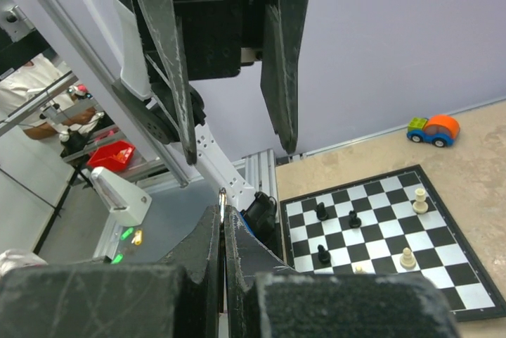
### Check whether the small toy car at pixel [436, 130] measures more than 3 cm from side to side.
Yep

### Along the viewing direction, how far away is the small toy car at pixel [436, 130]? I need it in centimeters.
~67.6 cm

